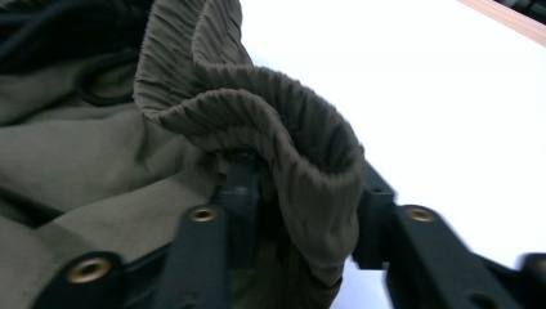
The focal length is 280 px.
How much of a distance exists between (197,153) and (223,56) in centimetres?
4.4

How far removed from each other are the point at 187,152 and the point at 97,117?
4.9 cm

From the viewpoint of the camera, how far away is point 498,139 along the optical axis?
20.7cm

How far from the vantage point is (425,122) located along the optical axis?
202 mm

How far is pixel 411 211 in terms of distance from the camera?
0.226 feet

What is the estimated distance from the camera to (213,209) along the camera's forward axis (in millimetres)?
69

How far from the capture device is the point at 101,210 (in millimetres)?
98

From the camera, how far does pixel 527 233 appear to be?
0.574 ft

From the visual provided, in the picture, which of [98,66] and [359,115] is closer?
[98,66]

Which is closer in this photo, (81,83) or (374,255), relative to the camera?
(374,255)

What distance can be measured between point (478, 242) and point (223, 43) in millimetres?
181

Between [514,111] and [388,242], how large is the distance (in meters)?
0.233

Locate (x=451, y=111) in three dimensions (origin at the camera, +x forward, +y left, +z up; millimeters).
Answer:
(212, -136, 33)

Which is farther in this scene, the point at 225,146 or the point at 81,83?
the point at 81,83

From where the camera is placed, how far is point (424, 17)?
262mm

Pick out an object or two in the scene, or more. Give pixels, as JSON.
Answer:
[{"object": "dark drawstring cord", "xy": [97, 97]}]

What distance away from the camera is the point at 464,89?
0.742 ft

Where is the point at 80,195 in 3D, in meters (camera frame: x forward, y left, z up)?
(0.101, 0.070, -0.015)
